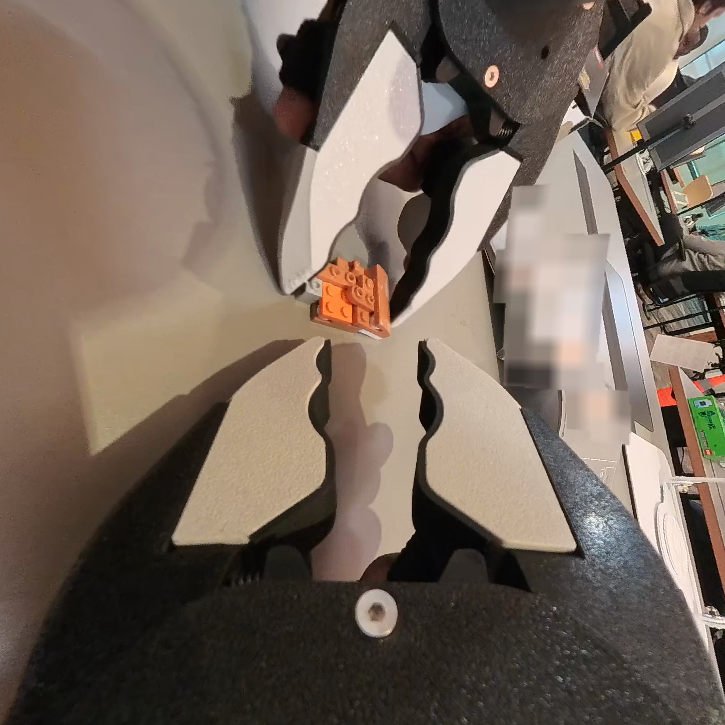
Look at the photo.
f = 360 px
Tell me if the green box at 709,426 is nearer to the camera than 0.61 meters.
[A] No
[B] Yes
[A] No
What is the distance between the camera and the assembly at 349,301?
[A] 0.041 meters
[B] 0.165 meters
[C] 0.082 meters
[B] 0.165 meters
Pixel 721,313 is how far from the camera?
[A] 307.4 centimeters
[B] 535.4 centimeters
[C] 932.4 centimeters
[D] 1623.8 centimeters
[A] 307.4 centimeters
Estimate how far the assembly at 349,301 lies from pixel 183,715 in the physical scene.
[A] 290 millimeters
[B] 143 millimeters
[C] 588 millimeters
[B] 143 millimeters
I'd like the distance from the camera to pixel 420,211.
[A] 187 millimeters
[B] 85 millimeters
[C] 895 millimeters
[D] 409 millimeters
[A] 187 millimeters
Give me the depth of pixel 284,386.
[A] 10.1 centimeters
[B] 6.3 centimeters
[A] 10.1 centimeters
